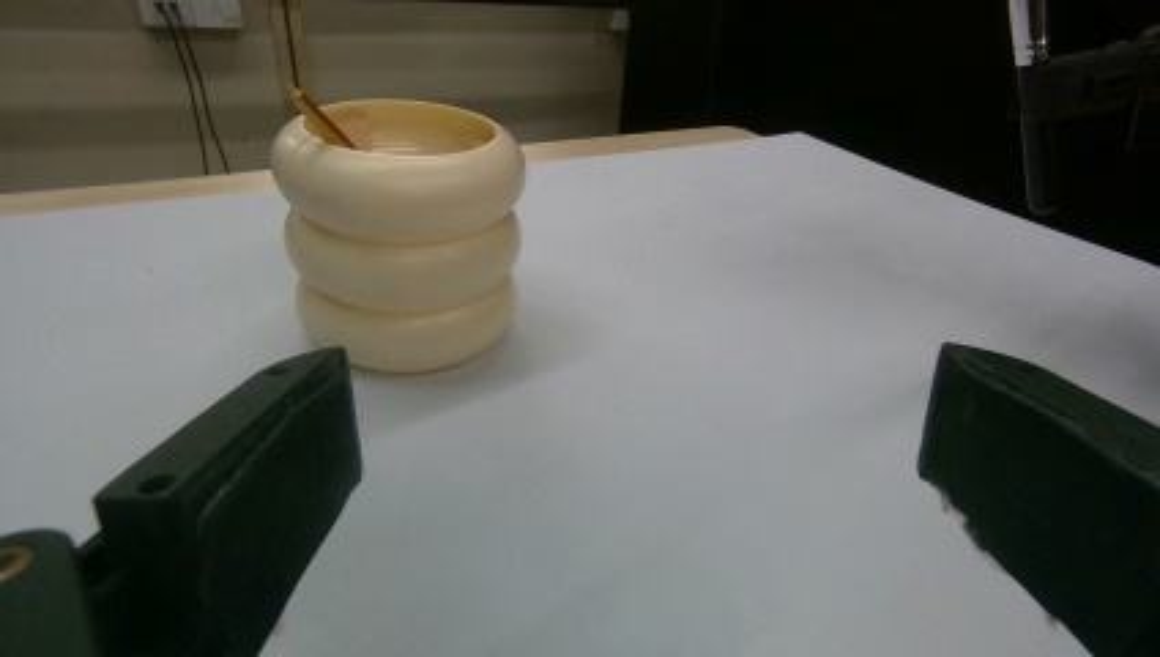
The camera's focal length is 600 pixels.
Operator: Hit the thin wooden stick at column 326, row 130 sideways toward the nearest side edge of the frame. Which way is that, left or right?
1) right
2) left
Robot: 2
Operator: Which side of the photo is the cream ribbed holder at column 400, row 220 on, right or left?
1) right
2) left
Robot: 2
